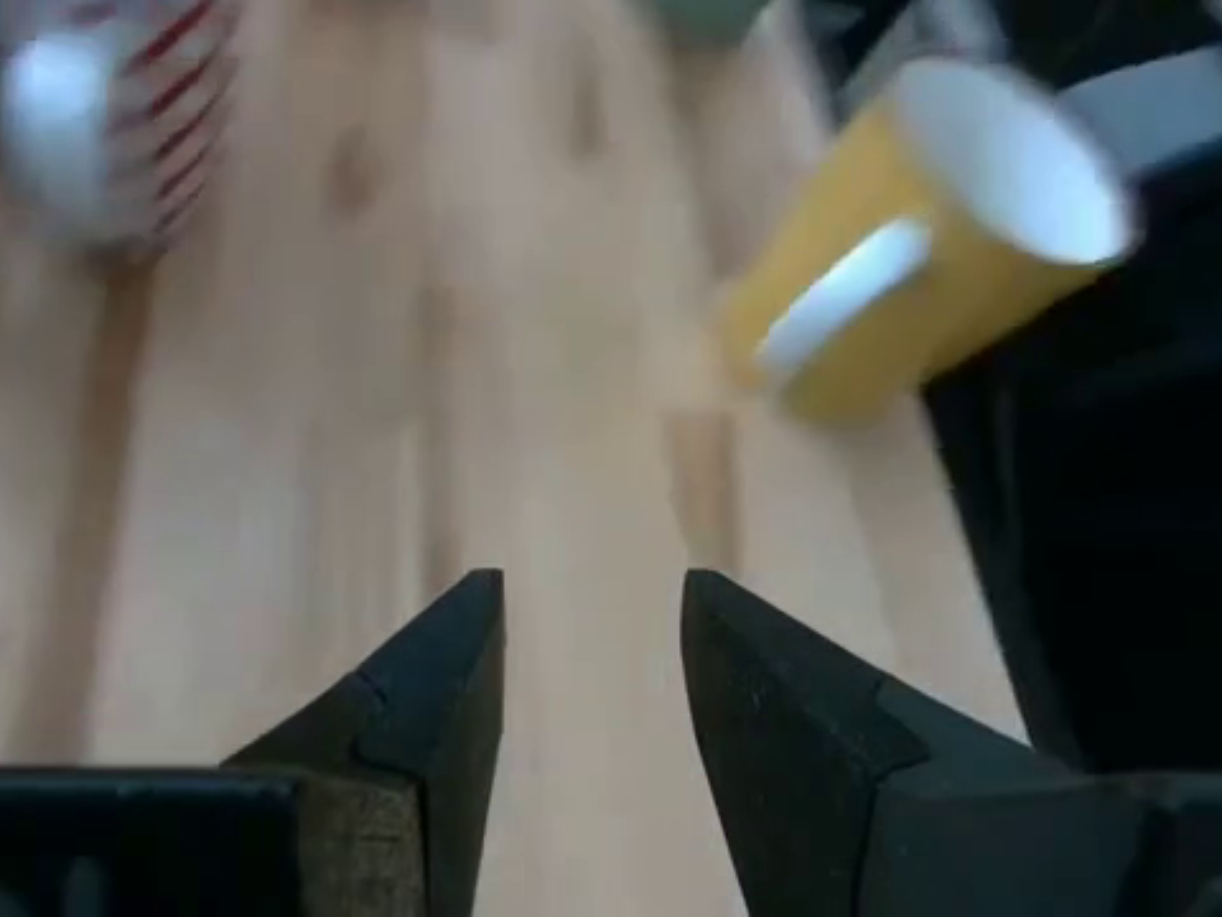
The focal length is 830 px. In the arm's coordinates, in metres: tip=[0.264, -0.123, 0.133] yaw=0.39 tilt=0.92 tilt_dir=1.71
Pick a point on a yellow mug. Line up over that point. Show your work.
Yellow mug: at (963, 217)
Going straight down, the gripper lands at: (410, 788)
Error right in the image ≈ 0.127 m
Error up in the image ≈ 0.139 m
Image right, in the arm's axes = (cos(yaw), sin(yaw)) = (cos(0.39), sin(0.39)) = (0.925, 0.380)
Image up, in the arm's axes = (-sin(yaw), cos(yaw)) = (-0.380, 0.925)
Move = error right * image right + error up * image up = 0.127 * (0.925, 0.380) + 0.139 * (-0.380, 0.925) = (0.065, 0.177) m
Target = tip + move = (0.264, -0.123) + (0.065, 0.177) = (0.329, 0.054) m
Distance to move = sqrt(0.065^2 + 0.177^2) = 0.189 m
Lined up already (within 0.02 m)? 0.189 >= 0.02, so no
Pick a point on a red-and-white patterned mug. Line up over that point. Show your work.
Red-and-white patterned mug: at (98, 72)
Going straight down, the gripper lands at: (410, 788)
Error right in the image ≈ -0.100 m
Error up in the image ≈ 0.134 m
Image right, in the arm's axes = (cos(yaw), sin(yaw)) = (cos(0.39), sin(0.39)) = (0.925, 0.380)
Image up, in the arm's axes = (-sin(yaw), cos(yaw)) = (-0.380, 0.925)
Move = error right * image right + error up * image up = -0.100 * (0.925, 0.380) + 0.134 * (-0.380, 0.925) = (-0.143, 0.086) m
Target = tip + move = (0.264, -0.123) + (-0.143, 0.086) = (0.121, -0.037) m
Distance to move = sqrt((-0.143)^2 + 0.086^2) = 0.167 m
Lined up already (within 0.02 m)? 0.167 >= 0.02, so no
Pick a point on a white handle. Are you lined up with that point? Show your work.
White handle: at (884, 258)
Going straight down, the gripper lands at: (410, 788)
Error right in the image ≈ 0.110 m
Error up in the image ≈ 0.132 m
Image right, in the arm's axes = (cos(yaw), sin(yaw)) = (cos(0.39), sin(0.39)) = (0.925, 0.380)
Image up, in the arm's axes = (-sin(yaw), cos(yaw)) = (-0.380, 0.925)
Move = error right * image right + error up * image up = 0.110 * (0.925, 0.380) + 0.132 * (-0.380, 0.925) = (0.052, 0.164) m
Target = tip + move = (0.264, -0.123) + (0.052, 0.164) = (0.316, 0.041) m
Distance to move = sqrt(0.052^2 + 0.164^2) = 0.172 m
Lined up (within 0.02 m)? 0.172 >= 0.02, so no
